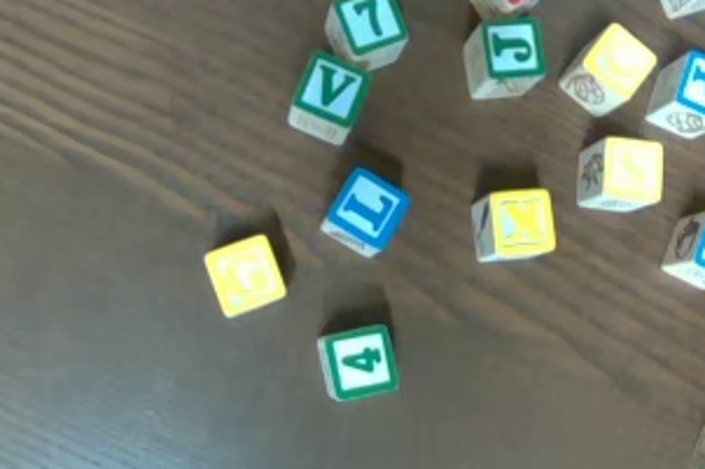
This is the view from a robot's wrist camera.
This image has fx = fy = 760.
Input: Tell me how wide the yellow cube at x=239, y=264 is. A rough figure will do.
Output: 3 cm
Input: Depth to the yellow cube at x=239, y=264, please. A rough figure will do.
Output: 35 cm
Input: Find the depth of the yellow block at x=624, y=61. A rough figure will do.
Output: 37 cm
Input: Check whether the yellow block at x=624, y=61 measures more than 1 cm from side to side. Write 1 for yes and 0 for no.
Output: 1
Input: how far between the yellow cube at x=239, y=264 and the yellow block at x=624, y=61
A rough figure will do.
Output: 22 cm
